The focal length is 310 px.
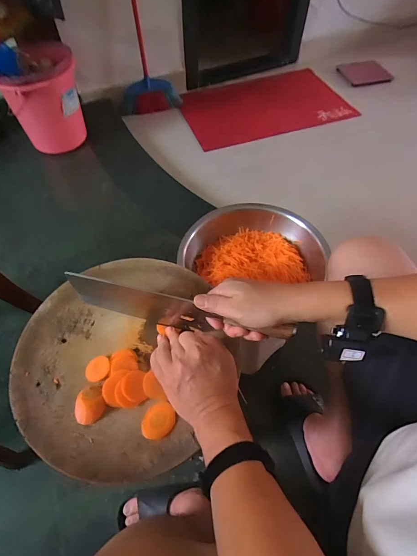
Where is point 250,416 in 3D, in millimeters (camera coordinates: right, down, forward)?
(109, 364, 808)

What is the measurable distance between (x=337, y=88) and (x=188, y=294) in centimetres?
196.6

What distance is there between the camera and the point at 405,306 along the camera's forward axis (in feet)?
1.094

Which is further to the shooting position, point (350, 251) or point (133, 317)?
point (350, 251)

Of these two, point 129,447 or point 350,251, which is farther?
point 350,251

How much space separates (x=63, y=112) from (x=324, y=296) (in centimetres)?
139.8

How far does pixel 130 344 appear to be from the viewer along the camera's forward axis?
47.8 cm

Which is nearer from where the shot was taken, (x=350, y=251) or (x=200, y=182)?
(x=350, y=251)

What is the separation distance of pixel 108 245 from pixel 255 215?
540 millimetres

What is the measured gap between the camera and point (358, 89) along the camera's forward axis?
1966 millimetres

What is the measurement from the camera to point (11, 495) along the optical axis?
0.689 meters

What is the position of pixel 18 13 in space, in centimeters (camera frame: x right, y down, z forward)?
(-78.0, -107.8, 125.0)

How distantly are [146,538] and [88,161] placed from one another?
1436 millimetres

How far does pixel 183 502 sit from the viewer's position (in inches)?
24.34

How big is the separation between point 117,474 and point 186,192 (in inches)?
41.35

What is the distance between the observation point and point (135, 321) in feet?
1.623

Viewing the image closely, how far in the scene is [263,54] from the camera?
228.8 cm

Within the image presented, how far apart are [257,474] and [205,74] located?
262.8 centimetres

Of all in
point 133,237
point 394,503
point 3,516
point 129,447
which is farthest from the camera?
point 133,237

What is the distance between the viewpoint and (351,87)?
6.479ft

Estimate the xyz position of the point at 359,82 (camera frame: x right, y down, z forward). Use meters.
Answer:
(0.946, -1.228, 2.035)

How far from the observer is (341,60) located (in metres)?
2.188

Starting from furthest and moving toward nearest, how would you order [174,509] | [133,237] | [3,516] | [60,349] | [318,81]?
[318,81], [133,237], [3,516], [174,509], [60,349]
